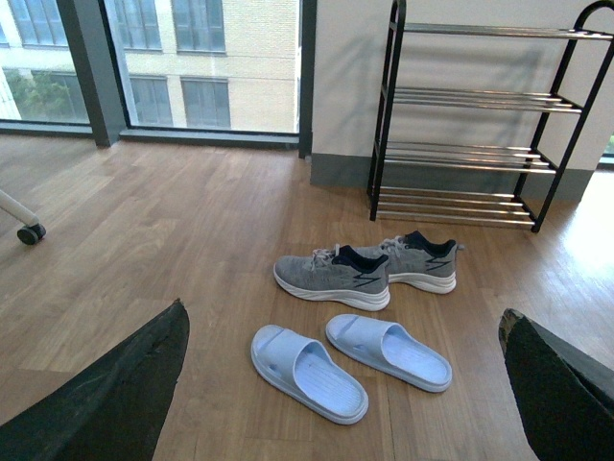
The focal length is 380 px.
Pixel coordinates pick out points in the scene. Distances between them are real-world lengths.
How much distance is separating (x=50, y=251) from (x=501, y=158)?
131.7 cm

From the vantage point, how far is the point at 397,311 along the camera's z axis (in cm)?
80.6

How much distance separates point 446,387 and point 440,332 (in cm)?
13.1

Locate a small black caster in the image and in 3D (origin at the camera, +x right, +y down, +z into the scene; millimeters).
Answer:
(31, 233), at (-726, -6, 999)

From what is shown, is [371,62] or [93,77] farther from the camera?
[93,77]

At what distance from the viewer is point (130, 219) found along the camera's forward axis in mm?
1117

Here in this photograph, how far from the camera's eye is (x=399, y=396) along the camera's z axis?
0.643m

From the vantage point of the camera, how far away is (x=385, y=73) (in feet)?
3.478

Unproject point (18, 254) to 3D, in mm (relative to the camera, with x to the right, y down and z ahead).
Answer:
(-727, 45, 957)

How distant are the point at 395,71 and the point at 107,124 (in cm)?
134.8

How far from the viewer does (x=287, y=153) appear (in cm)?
163.0

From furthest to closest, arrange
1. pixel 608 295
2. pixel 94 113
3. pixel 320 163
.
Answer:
pixel 94 113 > pixel 320 163 > pixel 608 295

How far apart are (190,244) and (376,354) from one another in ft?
1.873

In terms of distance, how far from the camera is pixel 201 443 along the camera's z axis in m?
0.567

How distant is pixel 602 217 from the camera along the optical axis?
117.2 cm

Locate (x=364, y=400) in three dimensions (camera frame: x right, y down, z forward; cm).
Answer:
(9.2, 26.3, 61.4)

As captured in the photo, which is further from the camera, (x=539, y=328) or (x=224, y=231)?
(x=224, y=231)

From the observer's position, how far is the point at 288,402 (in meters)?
0.630
